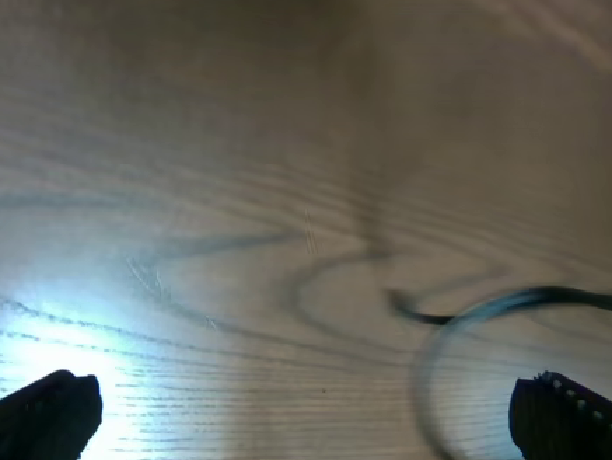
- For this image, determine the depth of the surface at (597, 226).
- The surface at (597, 226) sits about 416 mm away.
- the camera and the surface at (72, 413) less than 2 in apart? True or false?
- False.
